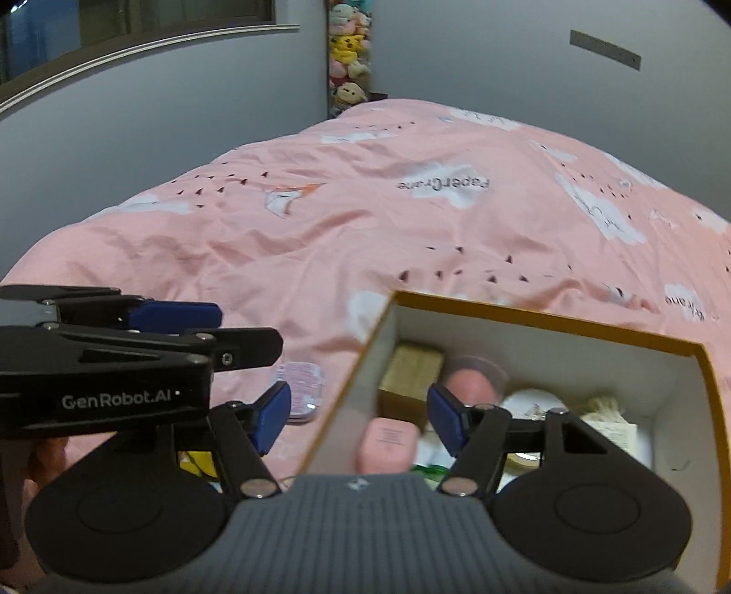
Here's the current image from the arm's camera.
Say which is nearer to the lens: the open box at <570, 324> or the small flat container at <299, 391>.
It looks like the open box is nearer.
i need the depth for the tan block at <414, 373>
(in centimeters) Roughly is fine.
29 cm from the camera.
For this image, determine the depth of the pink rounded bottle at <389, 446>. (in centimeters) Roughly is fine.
It's about 26 cm away.
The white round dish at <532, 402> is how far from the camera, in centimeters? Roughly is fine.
It's roughly 28 cm from the lens.
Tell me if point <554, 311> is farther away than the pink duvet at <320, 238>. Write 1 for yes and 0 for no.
0
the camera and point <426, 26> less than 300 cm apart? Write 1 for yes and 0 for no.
1
